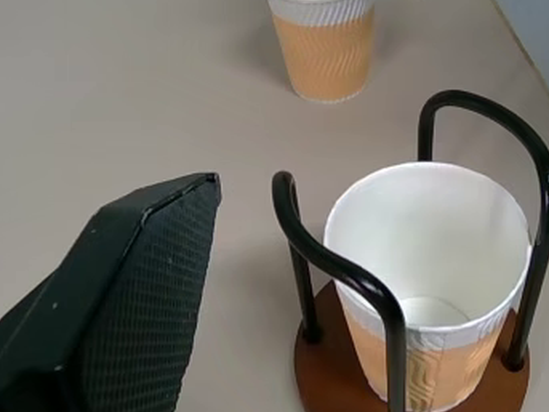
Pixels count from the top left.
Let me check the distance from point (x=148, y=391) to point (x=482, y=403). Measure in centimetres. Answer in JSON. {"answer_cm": 22}
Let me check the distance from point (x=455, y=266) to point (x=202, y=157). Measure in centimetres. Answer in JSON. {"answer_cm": 18}
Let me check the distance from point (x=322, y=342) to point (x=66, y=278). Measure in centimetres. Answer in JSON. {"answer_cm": 23}
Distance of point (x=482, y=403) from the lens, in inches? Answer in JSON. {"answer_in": 10}
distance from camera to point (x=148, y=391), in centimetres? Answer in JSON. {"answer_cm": 8}
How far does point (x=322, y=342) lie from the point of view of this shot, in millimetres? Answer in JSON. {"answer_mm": 295}
